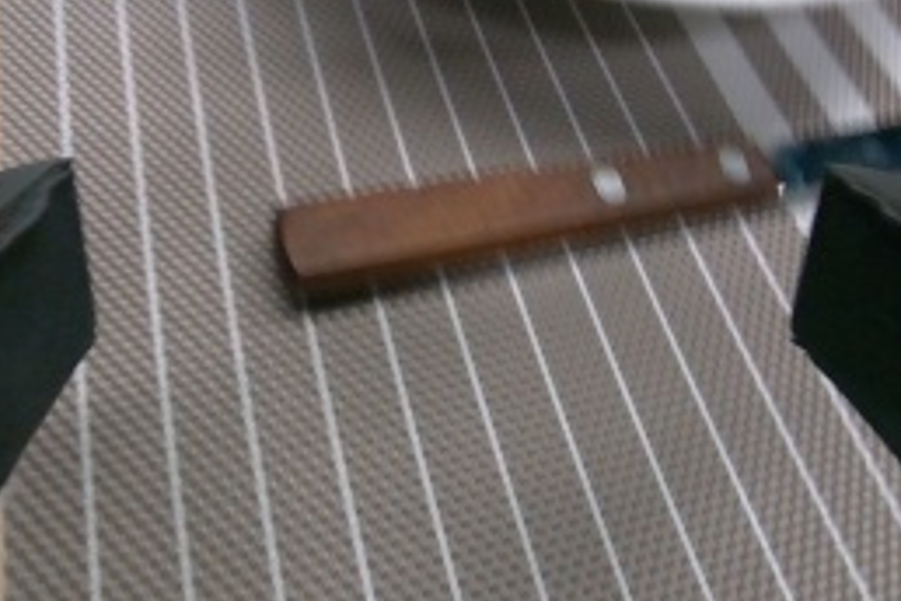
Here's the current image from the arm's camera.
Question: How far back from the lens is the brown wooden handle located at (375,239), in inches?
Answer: 5.3 in

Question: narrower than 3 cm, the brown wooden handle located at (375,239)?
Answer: yes

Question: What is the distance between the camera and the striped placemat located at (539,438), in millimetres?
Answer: 126 mm

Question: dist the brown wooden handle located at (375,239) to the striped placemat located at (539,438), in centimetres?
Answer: 4.4 cm

